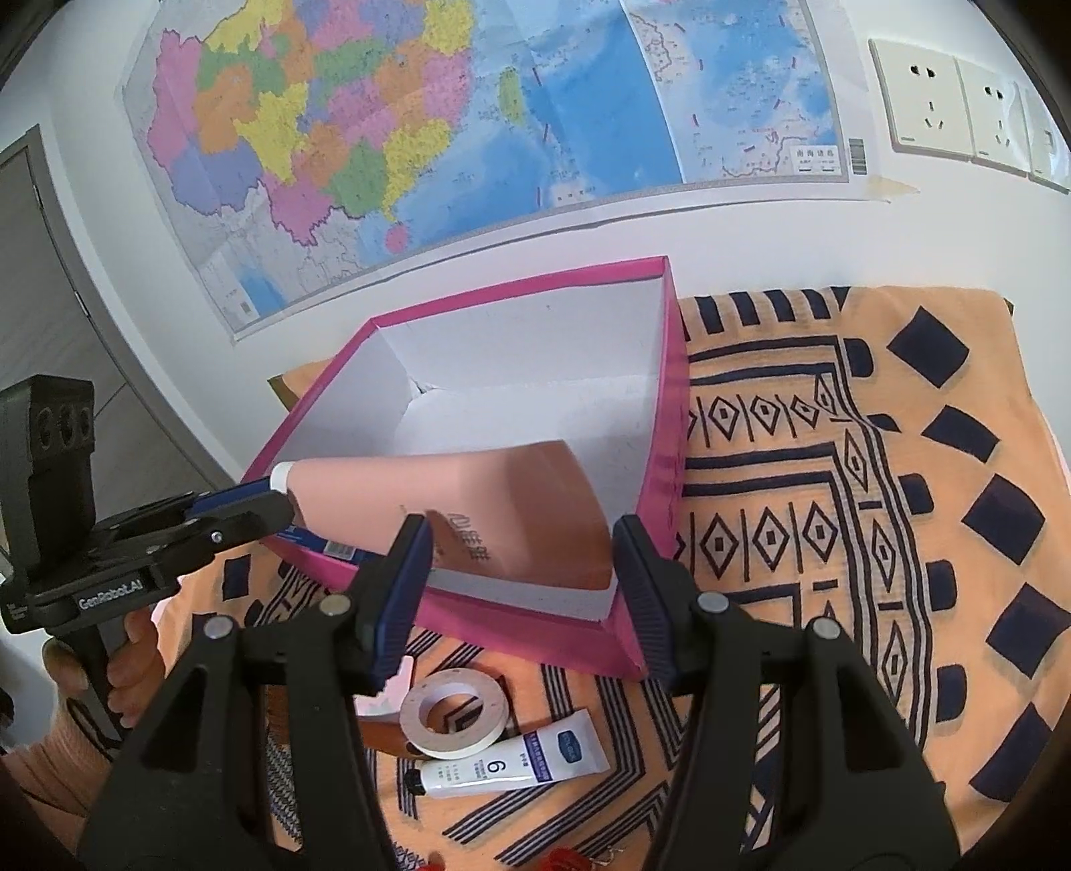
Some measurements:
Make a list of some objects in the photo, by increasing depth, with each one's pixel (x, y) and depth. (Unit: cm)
- white hand cream tube: [569, 748], 15.1 cm
- white tape roll: [416, 705], 18.2 cm
- pink cardboard box: [594, 359], 33.8 cm

